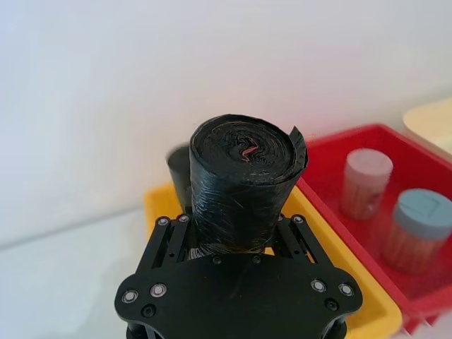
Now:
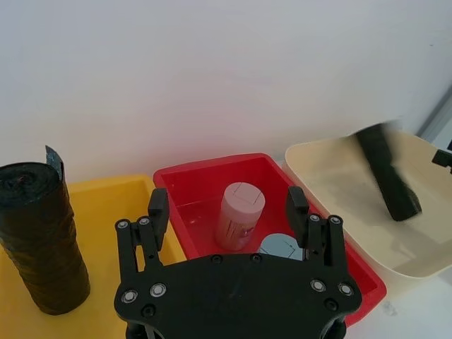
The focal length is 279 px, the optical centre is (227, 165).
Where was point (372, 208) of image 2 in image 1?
out of view
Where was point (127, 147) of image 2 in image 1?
hidden
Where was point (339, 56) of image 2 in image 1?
out of view
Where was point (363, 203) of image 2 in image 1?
out of view
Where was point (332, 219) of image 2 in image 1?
on the gripper
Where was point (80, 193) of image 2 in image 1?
hidden
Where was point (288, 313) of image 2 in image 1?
on the gripper
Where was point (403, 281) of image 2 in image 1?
out of view
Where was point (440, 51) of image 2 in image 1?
out of view
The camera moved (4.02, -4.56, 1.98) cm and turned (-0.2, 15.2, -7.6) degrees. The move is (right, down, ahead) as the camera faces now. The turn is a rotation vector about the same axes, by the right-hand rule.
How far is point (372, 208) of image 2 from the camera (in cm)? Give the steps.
Match in image 1: out of view, so can't triangulate
Estimated depth ≈ 48.1 cm
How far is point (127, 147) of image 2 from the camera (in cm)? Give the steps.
Match in image 1: hidden, so can't triangulate
Estimated depth ≈ 36.3 cm
